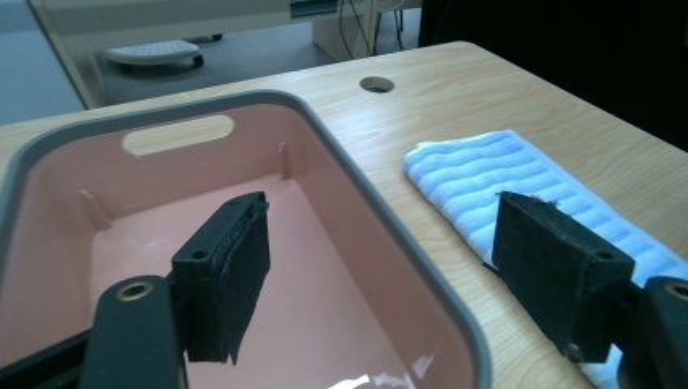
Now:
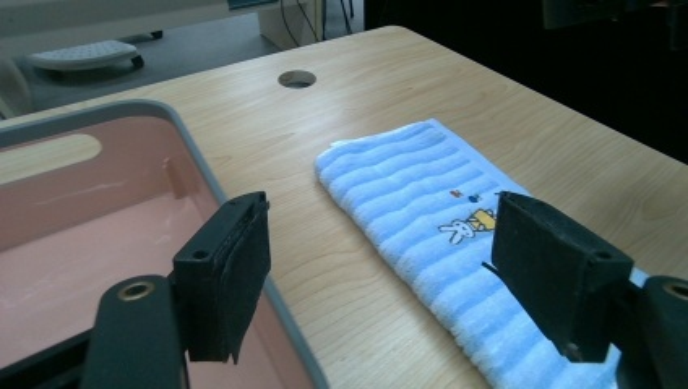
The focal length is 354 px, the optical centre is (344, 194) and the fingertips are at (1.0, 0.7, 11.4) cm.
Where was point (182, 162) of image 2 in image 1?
[298, 147]
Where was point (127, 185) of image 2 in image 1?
[243, 164]
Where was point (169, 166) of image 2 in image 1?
[283, 150]
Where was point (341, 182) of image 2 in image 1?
[431, 178]
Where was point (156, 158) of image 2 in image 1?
[275, 141]
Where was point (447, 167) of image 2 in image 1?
[526, 174]
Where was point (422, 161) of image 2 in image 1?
[502, 166]
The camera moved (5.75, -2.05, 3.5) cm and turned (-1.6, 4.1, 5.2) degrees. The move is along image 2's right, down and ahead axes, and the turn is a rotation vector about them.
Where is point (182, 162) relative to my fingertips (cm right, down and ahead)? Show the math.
In image 1: (298, 147)
Lens distortion: small
With the camera's turn undone = (298, 147) rotated by (1.6, -4.1, -5.2) degrees = (267, 142)
Disparity in x = 267 - 182 = 85 px
Pixels from centre = 267 - 344 = -77 px
Depth = (focal length · move right - pixels from centre · move ahead) / disparity = (354 · 5.75 - (-77) · 3.5) / 85 = (2035.5 - (-269.5)) / 85 = 2305 / 85 = 27.1 cm
Right of the camera = (x - centre x) · depth / focal length = (182 - 344) · 27.1 / 354 = -12.4 cm
Down from the camera = (y - centre y) · depth / focal length = (162 - 194) · 27.1 / 354 = -2.4 cm
Offset = (right, down, depth) - fingertips = (-12.4, -2.4, 27.1) - (1.0, 0.7, 11.4) = (-13.4, -3.1, 15.7) cm
Between the fingers? no
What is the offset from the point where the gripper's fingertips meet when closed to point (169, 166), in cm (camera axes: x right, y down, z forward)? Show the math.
In image 1: (283, 150)
Lens distortion: small
With the camera's turn undone = (283, 150) rotated by (1.6, -4.1, -5.2) degrees = (252, 146)
Disparity in x = 252 - 169 = 83 px
Pixels from centre = 252 - 344 = -92 px
Depth = (focal length · move right - pixels from centre · move ahead) / disparity = (354 · 5.75 - (-92) · 3.5) / 83 = (2035.5 - (-322)) / 83 = 2357.5 / 83 = 28.4 cm
Right of the camera ≈ -14.2 cm
Down from the camera ≈ -2.3 cm
Offset = (right, down, depth) - fingertips = (-14.2, -2.3, 28.4) - (1.0, 0.7, 11.4) = (-15.2, -3.0, 17.0) cm
Between the fingers? no
